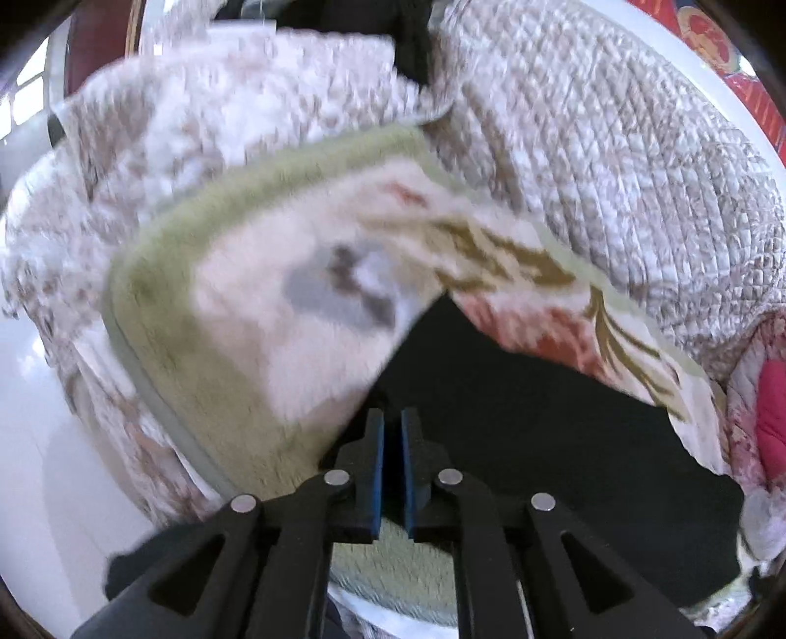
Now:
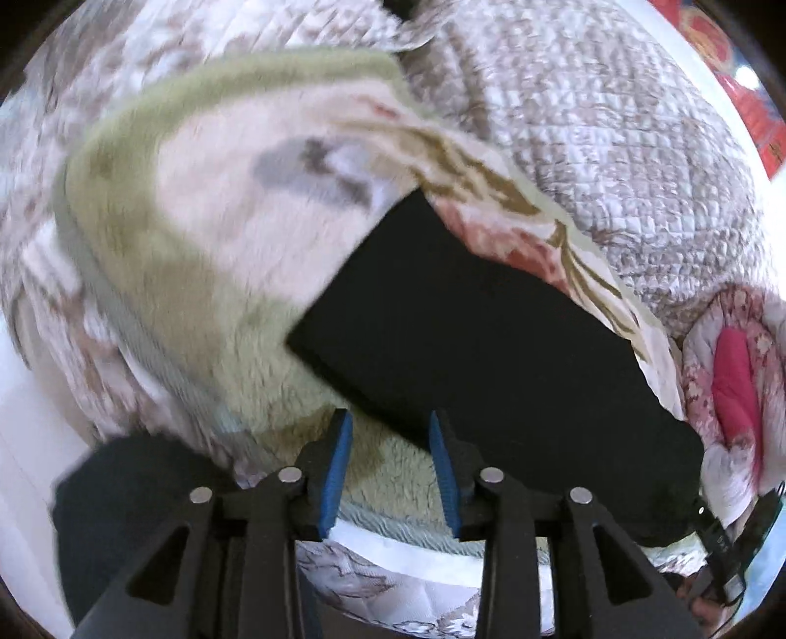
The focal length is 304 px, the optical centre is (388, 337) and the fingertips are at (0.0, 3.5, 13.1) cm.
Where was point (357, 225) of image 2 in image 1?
[382, 348]
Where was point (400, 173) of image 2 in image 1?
[425, 278]
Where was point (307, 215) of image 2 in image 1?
[335, 340]
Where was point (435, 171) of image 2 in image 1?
[461, 265]
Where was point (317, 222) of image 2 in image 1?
[345, 348]
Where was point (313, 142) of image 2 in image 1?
[341, 250]
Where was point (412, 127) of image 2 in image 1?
[437, 217]
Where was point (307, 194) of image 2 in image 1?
[335, 317]
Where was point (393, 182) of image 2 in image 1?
[418, 291]
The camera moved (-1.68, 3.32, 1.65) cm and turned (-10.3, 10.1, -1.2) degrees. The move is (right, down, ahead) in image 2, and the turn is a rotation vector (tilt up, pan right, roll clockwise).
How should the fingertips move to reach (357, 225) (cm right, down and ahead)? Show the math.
Same point in image 1: (382, 348)
Lens distortion: too large to triangulate
Depth ≈ 15.0 cm
Right of the camera ≈ -1.6 cm
Down from the camera ≈ -5.8 cm
From the fingertips = (right, down, depth) - fingertips = (-1.6, -5.8, 15.0) - (0.0, 3.5, 13.1) = (-1.6, -9.3, 1.9) cm
Between the fingers? no
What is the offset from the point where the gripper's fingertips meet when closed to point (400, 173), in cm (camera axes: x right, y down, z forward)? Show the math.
Same point in image 1: (425, 278)
Lens distortion: too large to triangulate
Depth ≈ 18.6 cm
Right of the camera ≈ 0.8 cm
Down from the camera ≈ -11.2 cm
From the fingertips = (right, down, depth) - fingertips = (0.8, -11.2, 18.6) - (0.0, 3.5, 13.1) = (0.8, -14.7, 5.5) cm
Between the fingers? no
